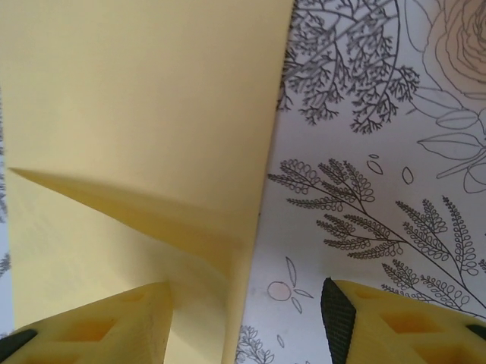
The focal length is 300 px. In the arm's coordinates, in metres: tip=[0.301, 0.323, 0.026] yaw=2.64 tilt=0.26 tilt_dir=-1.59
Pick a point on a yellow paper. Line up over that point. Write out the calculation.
Yellow paper: at (139, 102)
Where the gripper would land: (253, 273)
Offset right in the image ≈ -0.036 m
Offset up in the image ≈ 0.060 m
Image right, in the arm's axes = (cos(yaw), sin(yaw)) = (cos(2.64), sin(2.64)) = (-0.877, 0.481)
Image up, in the arm's axes = (-sin(yaw), cos(yaw)) = (-0.481, -0.877)
Move = offset right × image right + offset up × image up = -0.036 × (-0.877, 0.481) + 0.060 × (-0.481, -0.877) = (0.003, -0.070) m
Target = tip + move = (0.301, 0.323) + (0.003, -0.070) = (0.304, 0.253) m
Length of the move = √(0.003² + (-0.070)²) = 0.070 m
Lined up before the move (within 0.02 m)? 0.070 ≥ 0.02, so no
